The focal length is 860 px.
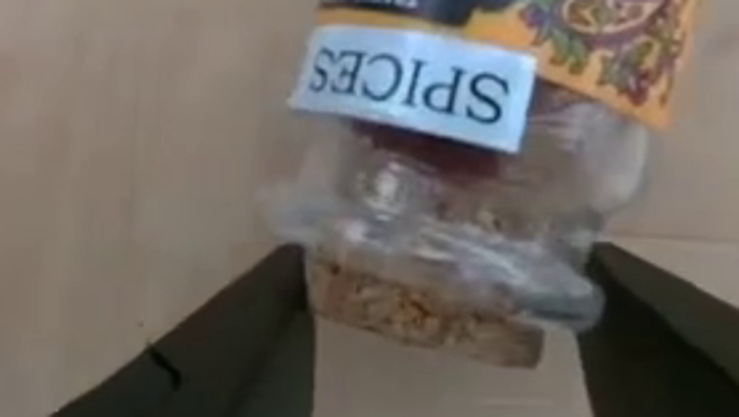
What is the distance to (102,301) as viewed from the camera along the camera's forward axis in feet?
0.400

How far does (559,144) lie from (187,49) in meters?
0.062

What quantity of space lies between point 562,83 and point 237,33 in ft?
0.186

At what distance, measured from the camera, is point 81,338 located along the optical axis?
0.122 m

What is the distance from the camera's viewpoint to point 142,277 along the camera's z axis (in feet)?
0.399

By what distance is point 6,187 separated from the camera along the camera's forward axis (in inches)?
4.78

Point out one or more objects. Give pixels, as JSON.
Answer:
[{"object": "small glass spice jar", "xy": [495, 46]}]

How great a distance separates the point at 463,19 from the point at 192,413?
0.041 metres

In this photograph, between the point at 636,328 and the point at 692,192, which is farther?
the point at 692,192

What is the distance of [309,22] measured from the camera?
120mm

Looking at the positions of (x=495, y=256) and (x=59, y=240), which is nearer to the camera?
(x=495, y=256)

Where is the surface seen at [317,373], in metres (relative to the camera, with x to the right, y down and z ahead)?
(-0.007, 0.023, 0.122)

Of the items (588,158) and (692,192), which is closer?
(588,158)

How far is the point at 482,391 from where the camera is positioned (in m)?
0.122

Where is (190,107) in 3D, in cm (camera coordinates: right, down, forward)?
(-2.5, -1.4, 12.1)

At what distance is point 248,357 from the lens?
0.074m

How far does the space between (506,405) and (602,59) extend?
2.32 inches

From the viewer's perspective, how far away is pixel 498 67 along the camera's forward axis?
0.078 metres
